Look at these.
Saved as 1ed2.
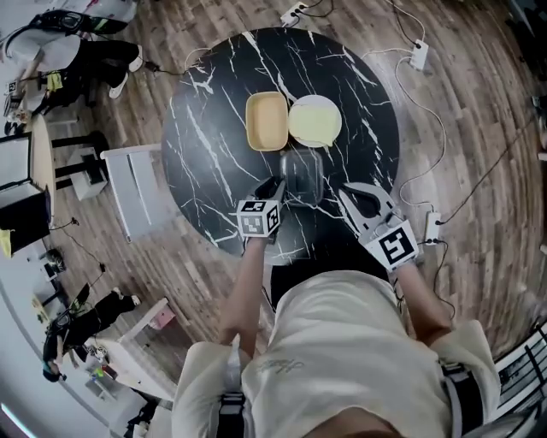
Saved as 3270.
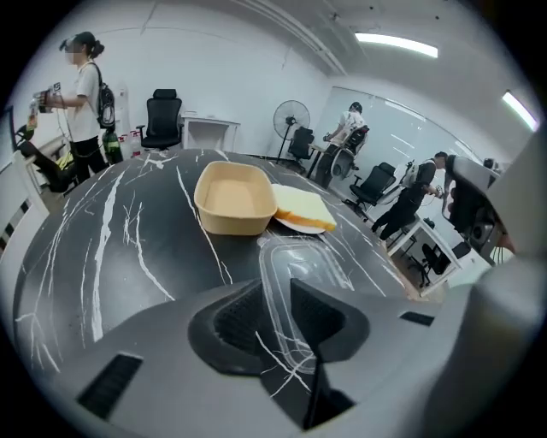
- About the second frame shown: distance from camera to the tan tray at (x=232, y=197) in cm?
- 23.4cm
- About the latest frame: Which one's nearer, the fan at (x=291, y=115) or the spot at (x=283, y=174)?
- The spot at (x=283, y=174)
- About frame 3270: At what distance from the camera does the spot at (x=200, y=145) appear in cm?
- 189.2cm
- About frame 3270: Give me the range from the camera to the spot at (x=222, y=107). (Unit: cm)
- 165.6cm
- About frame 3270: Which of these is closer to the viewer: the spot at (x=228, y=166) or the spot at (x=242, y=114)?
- The spot at (x=228, y=166)
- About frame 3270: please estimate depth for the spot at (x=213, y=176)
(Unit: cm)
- 23.7cm
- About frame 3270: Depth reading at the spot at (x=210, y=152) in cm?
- 38.1cm
